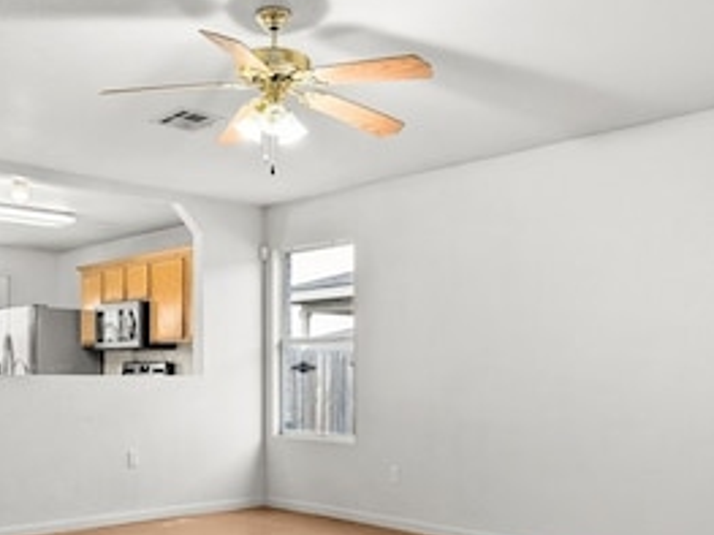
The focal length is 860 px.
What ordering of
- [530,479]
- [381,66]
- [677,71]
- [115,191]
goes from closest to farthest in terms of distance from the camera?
[381,66] → [677,71] → [530,479] → [115,191]

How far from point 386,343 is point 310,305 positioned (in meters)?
1.03

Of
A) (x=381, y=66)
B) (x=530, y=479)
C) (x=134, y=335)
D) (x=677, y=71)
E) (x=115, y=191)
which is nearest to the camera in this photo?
(x=381, y=66)

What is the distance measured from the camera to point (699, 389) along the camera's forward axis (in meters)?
4.93

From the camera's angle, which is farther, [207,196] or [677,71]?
[207,196]

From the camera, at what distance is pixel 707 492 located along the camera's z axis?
15.8 feet

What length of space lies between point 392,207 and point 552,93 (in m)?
2.02

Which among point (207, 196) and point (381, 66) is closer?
point (381, 66)

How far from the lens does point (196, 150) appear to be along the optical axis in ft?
18.6

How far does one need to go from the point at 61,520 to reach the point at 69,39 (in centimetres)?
360

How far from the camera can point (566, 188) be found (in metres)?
5.60

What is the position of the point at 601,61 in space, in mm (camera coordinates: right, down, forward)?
(1117, -940, 4282)

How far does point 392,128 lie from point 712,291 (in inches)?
84.0

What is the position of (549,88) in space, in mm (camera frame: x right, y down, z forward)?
(959, -891, 4635)

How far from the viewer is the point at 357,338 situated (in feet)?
21.9

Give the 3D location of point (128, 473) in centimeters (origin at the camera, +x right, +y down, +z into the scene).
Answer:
(-176, 159, 634)

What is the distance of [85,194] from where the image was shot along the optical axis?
7.04 m

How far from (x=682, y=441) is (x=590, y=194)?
5.14 feet

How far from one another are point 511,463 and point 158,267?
4.04 meters

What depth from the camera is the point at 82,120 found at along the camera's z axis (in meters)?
4.98

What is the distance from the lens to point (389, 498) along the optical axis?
633 centimetres

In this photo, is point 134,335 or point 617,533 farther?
point 134,335

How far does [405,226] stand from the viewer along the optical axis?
645 cm
